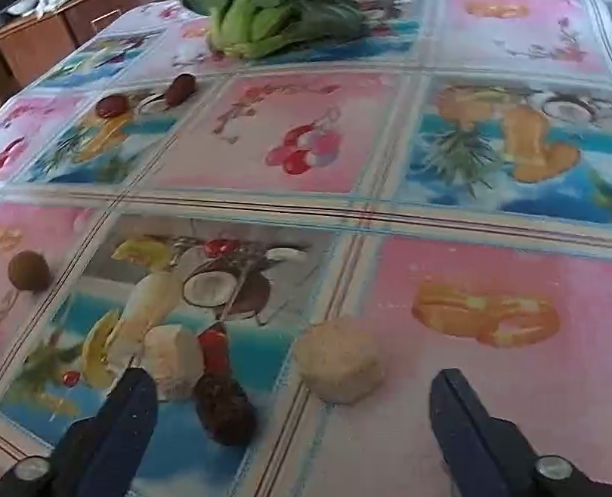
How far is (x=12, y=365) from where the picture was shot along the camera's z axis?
184mm

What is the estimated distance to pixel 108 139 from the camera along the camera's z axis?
0.32m

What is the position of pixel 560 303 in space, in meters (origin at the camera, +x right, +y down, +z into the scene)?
(0.092, 0.020, 0.150)

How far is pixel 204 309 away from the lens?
0.603ft

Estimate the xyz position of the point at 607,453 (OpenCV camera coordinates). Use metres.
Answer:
(0.092, 0.062, 0.110)

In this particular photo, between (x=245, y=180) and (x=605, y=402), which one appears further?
(x=245, y=180)

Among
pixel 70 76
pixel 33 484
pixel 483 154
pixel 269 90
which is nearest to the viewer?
pixel 33 484

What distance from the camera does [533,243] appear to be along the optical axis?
171 millimetres

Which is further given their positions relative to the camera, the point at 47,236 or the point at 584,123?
the point at 47,236

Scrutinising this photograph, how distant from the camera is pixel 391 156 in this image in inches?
8.90

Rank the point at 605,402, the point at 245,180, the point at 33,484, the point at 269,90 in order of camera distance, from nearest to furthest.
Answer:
1. the point at 33,484
2. the point at 605,402
3. the point at 245,180
4. the point at 269,90

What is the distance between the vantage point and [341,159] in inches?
9.16

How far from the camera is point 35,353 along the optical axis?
0.611 feet

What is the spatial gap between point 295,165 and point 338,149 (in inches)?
0.95

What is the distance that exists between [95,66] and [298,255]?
1.304 feet

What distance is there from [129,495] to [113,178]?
19.8cm

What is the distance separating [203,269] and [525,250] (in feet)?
0.44

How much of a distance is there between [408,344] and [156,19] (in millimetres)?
527

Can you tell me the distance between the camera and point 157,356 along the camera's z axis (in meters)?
0.15

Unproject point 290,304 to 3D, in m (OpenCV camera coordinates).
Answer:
(-0.006, 0.021, 0.176)

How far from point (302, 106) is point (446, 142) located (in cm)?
9.7

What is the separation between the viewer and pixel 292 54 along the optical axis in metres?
0.34

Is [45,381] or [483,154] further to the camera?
[483,154]
